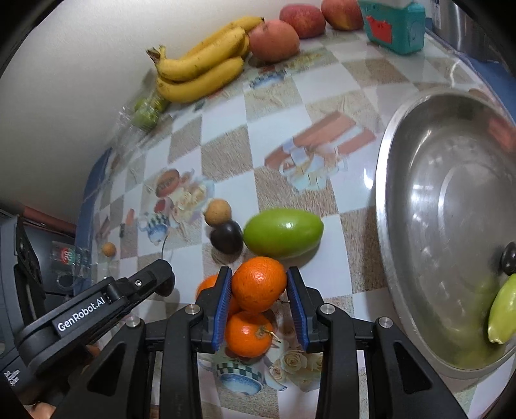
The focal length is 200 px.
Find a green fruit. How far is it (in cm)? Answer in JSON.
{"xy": [280, 233], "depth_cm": 13.0}
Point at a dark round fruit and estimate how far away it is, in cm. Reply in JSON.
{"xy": [226, 238], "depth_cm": 16.0}
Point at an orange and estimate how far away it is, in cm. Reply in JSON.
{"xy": [258, 282], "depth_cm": 10.6}
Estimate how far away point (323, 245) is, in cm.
14.5
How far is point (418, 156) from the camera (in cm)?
11.6
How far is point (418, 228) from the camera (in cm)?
11.1
